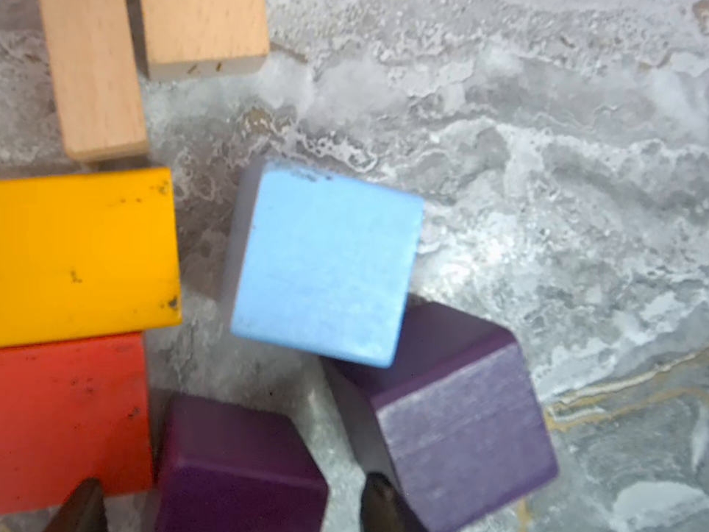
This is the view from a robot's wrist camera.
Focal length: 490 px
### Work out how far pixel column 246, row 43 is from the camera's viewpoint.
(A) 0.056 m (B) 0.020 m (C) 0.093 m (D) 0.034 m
C

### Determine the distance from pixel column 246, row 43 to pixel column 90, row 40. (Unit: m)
0.031 m.

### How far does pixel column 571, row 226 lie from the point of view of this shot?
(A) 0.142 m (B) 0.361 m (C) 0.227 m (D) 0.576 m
A

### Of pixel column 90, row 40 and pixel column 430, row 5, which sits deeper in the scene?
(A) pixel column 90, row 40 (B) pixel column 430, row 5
B

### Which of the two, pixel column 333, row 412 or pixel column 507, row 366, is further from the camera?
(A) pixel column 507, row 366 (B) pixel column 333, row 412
B

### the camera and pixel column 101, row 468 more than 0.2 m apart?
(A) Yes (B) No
B

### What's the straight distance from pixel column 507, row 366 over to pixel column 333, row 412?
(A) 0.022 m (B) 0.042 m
B

